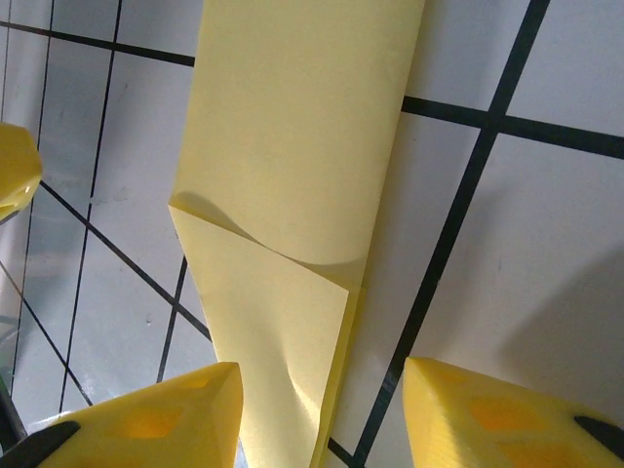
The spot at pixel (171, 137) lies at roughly 16.9 centimeters from the camera.
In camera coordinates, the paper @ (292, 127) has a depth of 12.4 centimeters.
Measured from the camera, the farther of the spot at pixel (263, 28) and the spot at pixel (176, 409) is the spot at pixel (263, 28).
